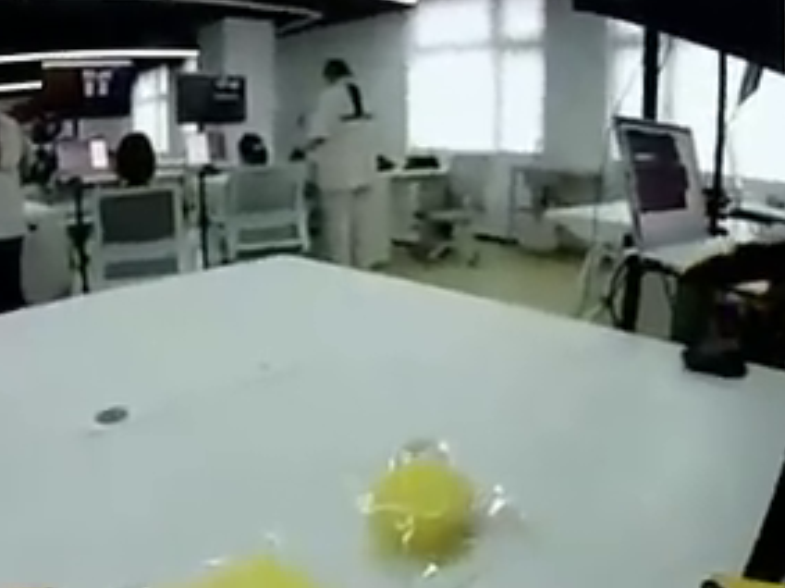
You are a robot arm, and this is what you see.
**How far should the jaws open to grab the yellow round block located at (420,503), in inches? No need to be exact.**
About 3 in.

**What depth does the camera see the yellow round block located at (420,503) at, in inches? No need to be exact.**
About 16 in.

